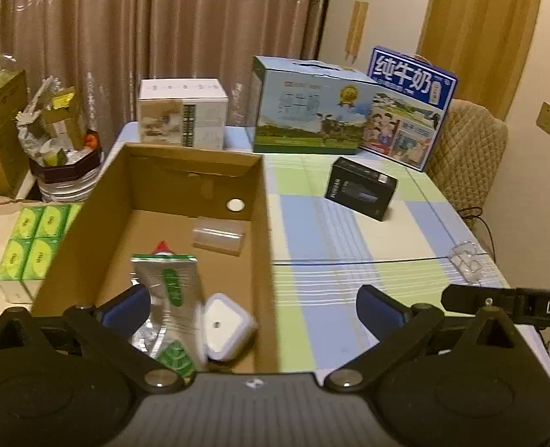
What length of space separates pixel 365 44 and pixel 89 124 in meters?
1.415

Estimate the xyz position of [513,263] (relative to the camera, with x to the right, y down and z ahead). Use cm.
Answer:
(87.0, 15.5, 89.5)

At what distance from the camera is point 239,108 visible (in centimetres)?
153.9

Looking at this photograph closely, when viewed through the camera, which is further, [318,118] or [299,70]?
[318,118]

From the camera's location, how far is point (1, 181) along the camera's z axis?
30.52 inches

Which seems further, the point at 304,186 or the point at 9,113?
the point at 9,113

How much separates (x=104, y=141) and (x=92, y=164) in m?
0.603

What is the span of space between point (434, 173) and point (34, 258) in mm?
1125

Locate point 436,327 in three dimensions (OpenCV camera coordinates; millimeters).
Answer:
(49, 32, 82)

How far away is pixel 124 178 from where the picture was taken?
1.406 ft

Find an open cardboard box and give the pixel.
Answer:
[262, 213]

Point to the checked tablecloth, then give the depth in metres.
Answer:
[329,247], 0.517 metres

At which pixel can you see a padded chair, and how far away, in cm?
(469, 145), 87.2 cm

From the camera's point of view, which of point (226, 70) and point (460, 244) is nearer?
point (460, 244)

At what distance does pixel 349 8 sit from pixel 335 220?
3.221 ft

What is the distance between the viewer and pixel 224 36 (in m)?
1.336

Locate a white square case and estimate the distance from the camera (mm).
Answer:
[226, 323], 322 mm

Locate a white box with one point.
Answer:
(181, 113)

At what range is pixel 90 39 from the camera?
113.2cm

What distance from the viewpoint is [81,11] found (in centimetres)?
102.1

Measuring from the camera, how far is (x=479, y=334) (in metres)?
0.073

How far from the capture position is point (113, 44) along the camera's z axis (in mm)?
1209

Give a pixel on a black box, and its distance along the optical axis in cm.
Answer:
(361, 192), 57.5 cm
